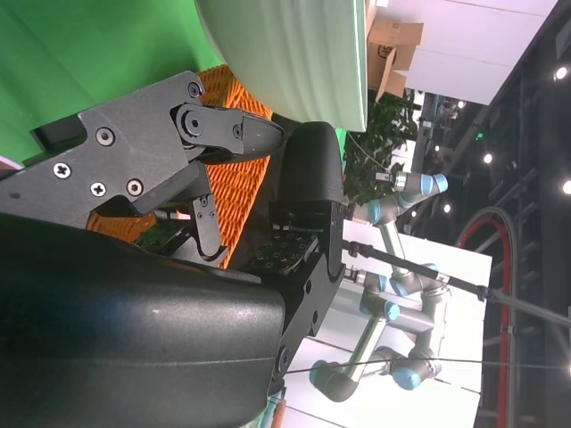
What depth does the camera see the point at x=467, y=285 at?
Roughly 896 millimetres from the viewpoint.

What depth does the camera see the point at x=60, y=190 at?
Roughly 82 millimetres from the viewpoint.

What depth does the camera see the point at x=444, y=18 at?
Roughly 2062 millimetres from the viewpoint.

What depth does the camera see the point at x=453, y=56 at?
Roughly 2256 millimetres from the viewpoint.

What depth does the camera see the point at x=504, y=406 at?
Roughly 3529 millimetres from the viewpoint.

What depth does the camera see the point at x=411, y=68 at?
Roughly 2402 millimetres from the viewpoint.

